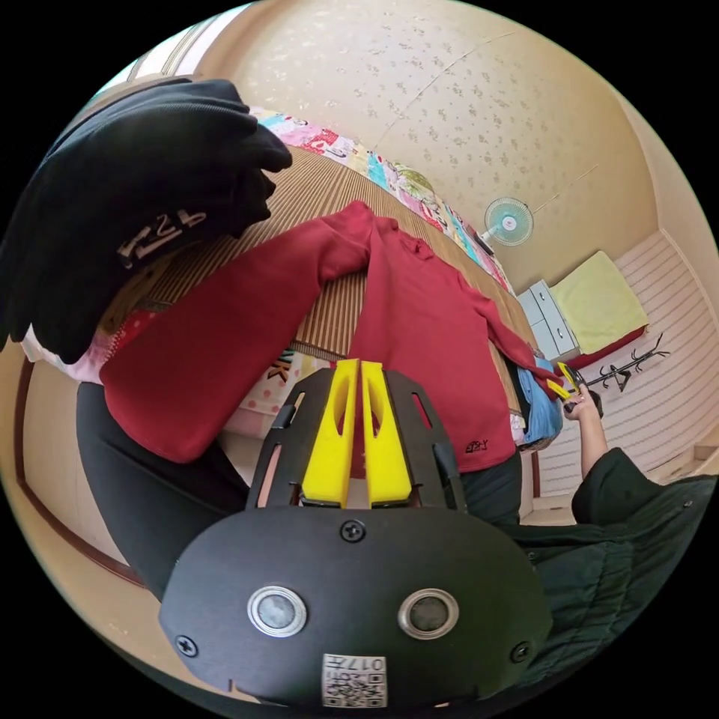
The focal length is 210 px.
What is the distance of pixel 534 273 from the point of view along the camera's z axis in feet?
6.687

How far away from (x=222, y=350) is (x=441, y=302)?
0.560 meters

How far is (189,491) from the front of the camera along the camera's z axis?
15.7 cm

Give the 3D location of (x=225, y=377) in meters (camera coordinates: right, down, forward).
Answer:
(-0.153, 0.010, 0.208)

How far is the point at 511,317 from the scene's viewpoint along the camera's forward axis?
107.8cm

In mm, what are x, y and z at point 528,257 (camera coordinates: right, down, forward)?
(2000, -1332, 1856)

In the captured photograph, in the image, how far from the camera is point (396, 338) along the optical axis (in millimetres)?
408

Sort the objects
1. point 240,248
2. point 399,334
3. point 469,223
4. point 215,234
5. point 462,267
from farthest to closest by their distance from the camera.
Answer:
1. point 469,223
2. point 462,267
3. point 399,334
4. point 240,248
5. point 215,234

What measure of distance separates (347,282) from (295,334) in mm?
172

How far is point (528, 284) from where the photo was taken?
2.213 meters

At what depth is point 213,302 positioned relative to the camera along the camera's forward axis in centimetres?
22.3

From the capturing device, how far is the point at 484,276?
111.2 centimetres

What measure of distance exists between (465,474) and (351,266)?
1.983ft

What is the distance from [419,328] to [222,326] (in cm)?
39.1

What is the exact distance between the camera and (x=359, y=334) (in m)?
0.350

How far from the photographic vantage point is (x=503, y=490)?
1.451ft

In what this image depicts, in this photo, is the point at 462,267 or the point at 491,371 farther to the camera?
the point at 462,267

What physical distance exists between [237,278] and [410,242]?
24.26 inches

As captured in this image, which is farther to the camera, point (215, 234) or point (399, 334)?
point (399, 334)

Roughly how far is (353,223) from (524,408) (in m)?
0.865

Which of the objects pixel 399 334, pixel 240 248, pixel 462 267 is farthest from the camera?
pixel 462 267

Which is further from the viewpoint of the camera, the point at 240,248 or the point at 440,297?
the point at 440,297

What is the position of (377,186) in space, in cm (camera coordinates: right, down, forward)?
(7.2, -87.8, 80.0)
